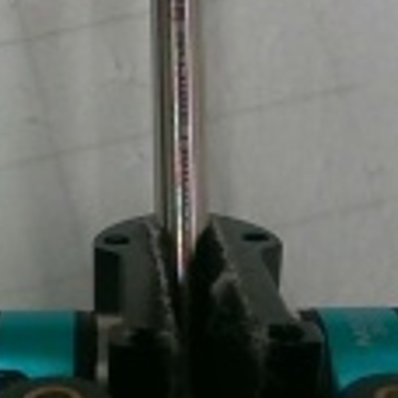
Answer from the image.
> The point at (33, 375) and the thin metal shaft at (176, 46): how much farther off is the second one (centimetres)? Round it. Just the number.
5
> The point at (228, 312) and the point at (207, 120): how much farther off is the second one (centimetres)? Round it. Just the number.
4
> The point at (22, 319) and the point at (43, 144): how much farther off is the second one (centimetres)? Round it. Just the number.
4
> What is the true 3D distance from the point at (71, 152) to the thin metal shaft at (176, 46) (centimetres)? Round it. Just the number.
2
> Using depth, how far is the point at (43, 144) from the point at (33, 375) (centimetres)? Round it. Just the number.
5
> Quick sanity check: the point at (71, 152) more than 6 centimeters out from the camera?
yes
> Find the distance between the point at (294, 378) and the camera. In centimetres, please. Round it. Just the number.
7
